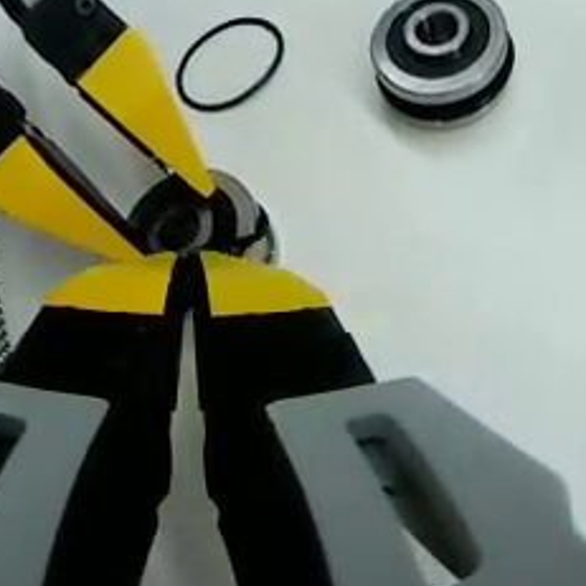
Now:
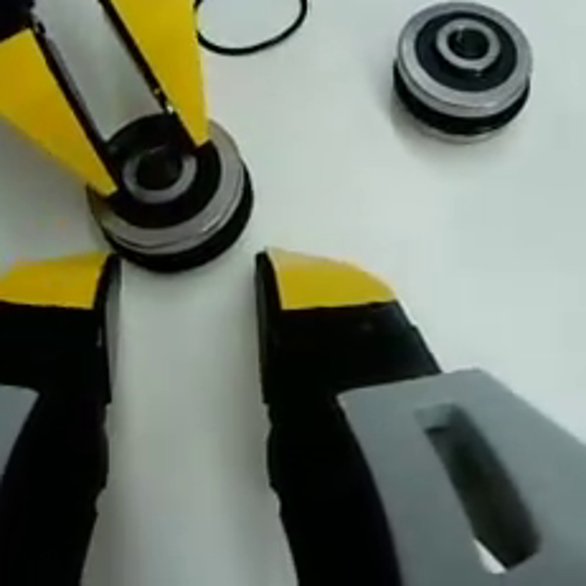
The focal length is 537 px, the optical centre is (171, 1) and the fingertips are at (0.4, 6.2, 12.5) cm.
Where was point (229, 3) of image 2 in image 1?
[211, 60]
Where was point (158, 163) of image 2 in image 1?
[177, 224]
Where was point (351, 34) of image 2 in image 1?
[329, 54]
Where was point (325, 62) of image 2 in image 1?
[312, 87]
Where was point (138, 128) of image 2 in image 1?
[153, 197]
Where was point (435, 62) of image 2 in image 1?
[409, 57]
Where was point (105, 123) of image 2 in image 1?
[122, 201]
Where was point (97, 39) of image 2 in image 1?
[101, 127]
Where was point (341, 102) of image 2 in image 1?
[335, 121]
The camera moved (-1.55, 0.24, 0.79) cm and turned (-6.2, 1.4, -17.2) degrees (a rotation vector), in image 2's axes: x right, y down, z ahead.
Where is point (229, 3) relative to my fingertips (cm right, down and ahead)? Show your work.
Same point in image 1: (211, 60)
Lens distortion: small
Corrected for the turn = (211, 60) rotated by (6.2, -1.4, 17.2) degrees = (187, 10)
Disparity in x = 187 - 229 = -42 px
Pixels from centre = 187 - 171 = 16 px
Depth = (focal length * move right - pixels from centre * move ahead) / disparity = (537 * (-1.55) - 16 * 0.79) / (-42) = (-832.35 - 12.64) / (-42) = -844.99 / (-42) = 20.1 cm
Right of the camera = (x - centre x) * depth / focal length = (229 - 171) * 20.1 / 537 = 2.2 cm
Down from the camera = (y - centre y) * depth / focal length = (3 - 1) * 20.1 / 537 = 0.1 cm
Offset = (right, down, depth) - fingertips = (2.2, 0.1, 20.1) - (0.4, 6.2, 12.5) = (1.8, -6.1, 7.6) cm
Between the fingers? no
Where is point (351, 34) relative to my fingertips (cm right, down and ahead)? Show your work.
Same point in image 1: (329, 54)
Lens distortion: small
Corrected for the turn = (329, 54) rotated by (6.2, -1.4, 17.2) degrees = (300, 38)
Disparity in x = 300 - 351 = -51 px
Pixels from centre = 300 - 171 = 129 px
Depth = (focal length * move right - pixels from centre * move ahead) / disparity = (537 * (-1.55) - 129 * 0.79) / (-51) = (-832.35 - 101.91) / (-51) = -934.26 / (-51) = 18.3 cm
Right of the camera ≈ 6.4 cm
Down from the camera ≈ 1.2 cm
Offset = (right, down, depth) - fingertips = (6.4, 1.2, 18.3) - (0.4, 6.2, 12.5) = (6.0, -5.0, 5.8) cm
Between the fingers? no
